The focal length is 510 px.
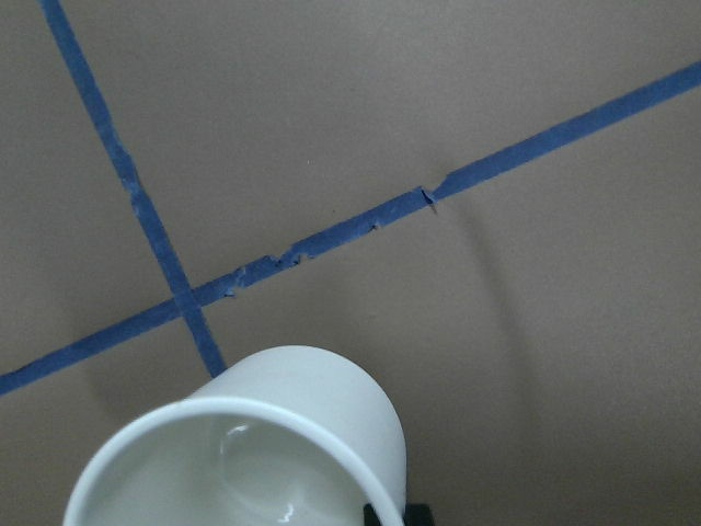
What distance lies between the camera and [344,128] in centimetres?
23.4

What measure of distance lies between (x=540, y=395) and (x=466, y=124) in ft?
0.420

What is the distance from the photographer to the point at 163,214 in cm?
24.3

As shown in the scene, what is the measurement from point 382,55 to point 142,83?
114 millimetres

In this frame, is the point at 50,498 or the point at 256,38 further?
the point at 50,498

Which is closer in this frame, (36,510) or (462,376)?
(462,376)

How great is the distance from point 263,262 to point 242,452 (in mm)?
84

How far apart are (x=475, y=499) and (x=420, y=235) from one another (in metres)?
0.126

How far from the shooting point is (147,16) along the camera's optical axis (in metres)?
0.239

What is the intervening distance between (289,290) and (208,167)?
7.0cm

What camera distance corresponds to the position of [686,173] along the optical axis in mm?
222

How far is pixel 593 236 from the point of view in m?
0.226

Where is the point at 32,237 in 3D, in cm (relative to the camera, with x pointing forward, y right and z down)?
(25.0, -15.8, -1.2)

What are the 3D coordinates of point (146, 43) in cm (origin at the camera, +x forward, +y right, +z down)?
(23.9, -9.7, -10.3)

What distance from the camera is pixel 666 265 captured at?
225mm

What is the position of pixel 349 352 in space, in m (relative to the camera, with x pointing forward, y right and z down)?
(0.239, -0.001, 0.043)

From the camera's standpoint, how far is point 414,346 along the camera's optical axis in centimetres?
23.6

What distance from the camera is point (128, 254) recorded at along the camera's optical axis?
0.806 ft

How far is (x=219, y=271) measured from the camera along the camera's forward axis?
0.242 metres

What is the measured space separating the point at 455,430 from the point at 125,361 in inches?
6.40

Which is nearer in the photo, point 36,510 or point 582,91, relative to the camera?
point 582,91
